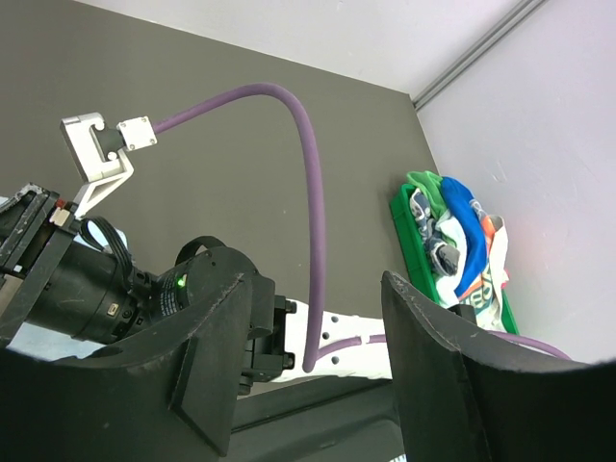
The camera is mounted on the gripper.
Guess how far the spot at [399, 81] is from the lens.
1067 mm.
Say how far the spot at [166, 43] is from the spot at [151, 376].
802 mm.
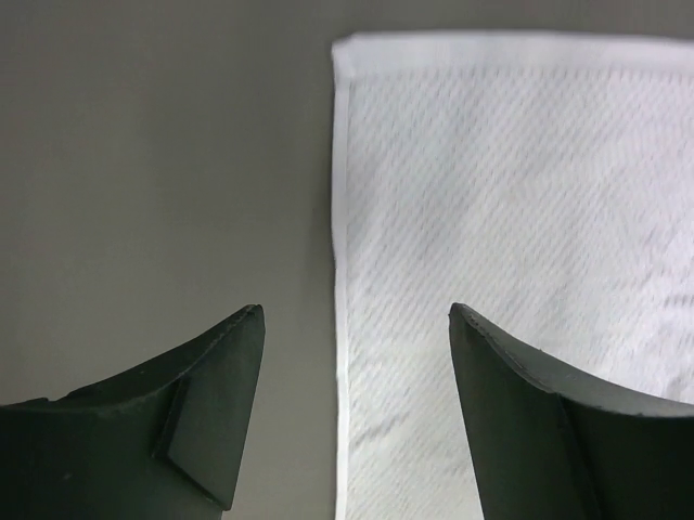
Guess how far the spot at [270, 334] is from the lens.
202 mm.
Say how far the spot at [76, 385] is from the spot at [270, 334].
91 mm.
